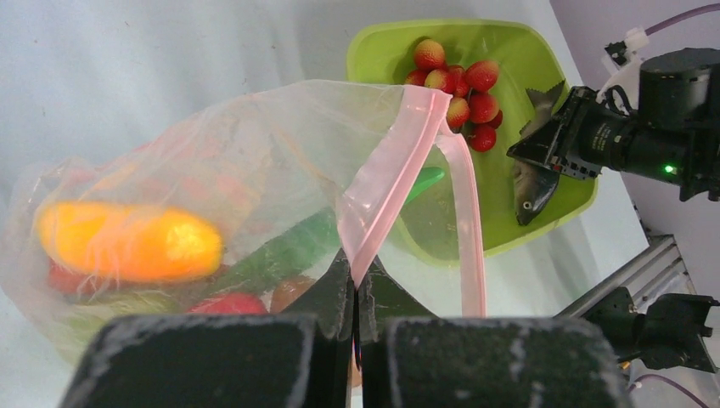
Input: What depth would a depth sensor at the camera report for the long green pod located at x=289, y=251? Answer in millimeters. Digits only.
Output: 304
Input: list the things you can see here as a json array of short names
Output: ["clear plastic bag with pink edge", "yellow-orange object in bag", "long green object in bag", "green tub", "red round fruits", "fish", "black robot arm with green light", "black gripper fingers"]
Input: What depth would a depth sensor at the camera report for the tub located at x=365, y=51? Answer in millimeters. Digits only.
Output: 412
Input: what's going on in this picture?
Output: a gripper is at the edge of a see-through bag of colorful produce-like items, while another robot arm reaches over a fish in a green tub.
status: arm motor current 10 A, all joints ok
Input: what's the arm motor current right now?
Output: the arm motor current is 10 A.
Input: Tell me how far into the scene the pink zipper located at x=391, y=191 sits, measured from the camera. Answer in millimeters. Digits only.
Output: 121
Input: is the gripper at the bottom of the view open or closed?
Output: it's closed, with its fingers together at the bag's edge.
